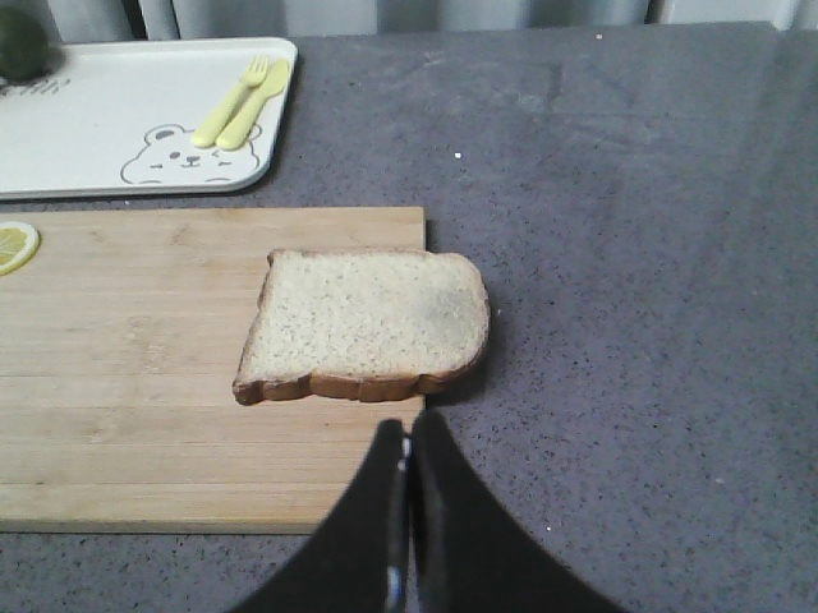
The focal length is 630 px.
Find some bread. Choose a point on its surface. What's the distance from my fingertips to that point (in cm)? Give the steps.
Where the fingertips would meet: at (421, 464), depth: about 11.7 cm
Bread: at (355, 325), depth: about 36.2 cm
Forward = object depth - fingertip depth = 36.2 - 11.7 = 24.5 cm
Right of the fingertips: about -3.1 cm
Down from the fingertips: about -1.3 cm
Total distance = sqrt(forward^2 + right^2 + down^2) = sqrt(24.5^2 + (-3.1)^2 + (-1.3)^2) = 24.7 cm
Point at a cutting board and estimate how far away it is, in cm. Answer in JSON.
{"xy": [125, 434], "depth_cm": 33.5}
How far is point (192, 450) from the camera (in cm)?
32.8
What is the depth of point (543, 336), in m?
0.391
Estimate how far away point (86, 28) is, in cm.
72.0
